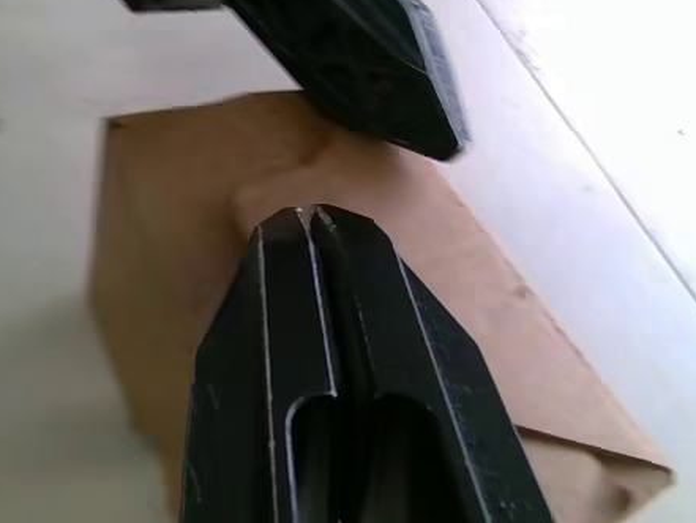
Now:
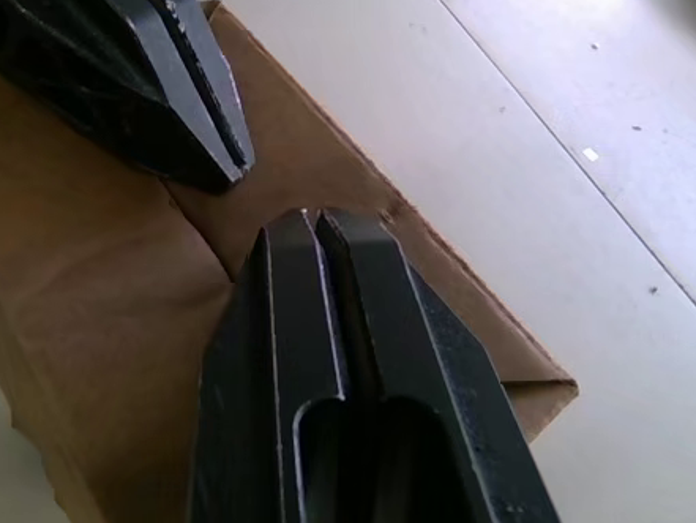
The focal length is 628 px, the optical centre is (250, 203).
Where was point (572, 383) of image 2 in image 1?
[668, 471]
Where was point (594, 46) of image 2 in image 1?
[678, 130]
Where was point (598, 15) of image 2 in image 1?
[687, 99]
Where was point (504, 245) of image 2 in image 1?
[582, 321]
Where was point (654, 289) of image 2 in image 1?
out of view
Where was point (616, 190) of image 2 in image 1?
[694, 277]
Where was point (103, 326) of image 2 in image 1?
hidden
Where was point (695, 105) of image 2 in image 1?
out of view
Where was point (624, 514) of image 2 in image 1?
out of view
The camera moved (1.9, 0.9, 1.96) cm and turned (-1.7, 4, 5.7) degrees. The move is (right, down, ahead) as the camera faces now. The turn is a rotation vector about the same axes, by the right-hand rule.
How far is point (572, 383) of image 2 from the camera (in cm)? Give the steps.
Match in image 1: (668, 471)
Lens distortion: small
Corrected for the turn = (668, 471) rotated by (1.7, -4, -5.7) degrees = (625, 400)
Shift in x = 625 - 572 = 53 px
Pixels from centre = 625 - 250 = 375 px
Depth = (focal length × move right - pixels from centre × move ahead) / shift = (628 × 1.9 - 375 × 1.96) / 53 = (1193.2 - 735) / 53 = 458.2 / 53 = 8.6 cm
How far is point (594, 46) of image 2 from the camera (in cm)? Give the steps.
Match in image 1: (678, 130)
Lens distortion: small
Corrected for the turn = (678, 130) rotated by (1.7, -4, -5.7) degrees = (609, 76)
Shift in y = 76 - 46 = 30 px
Pixels from centre = 76 - 203 = -127 px
Depth = (focal length × move down - pixels from centre × move ahead) / shift = (628 × 0.9 - (-127) × 1.96) / 30 = (565.2 - (-248.92)) / 30 = 814.12 / 30 = 27.1 cm
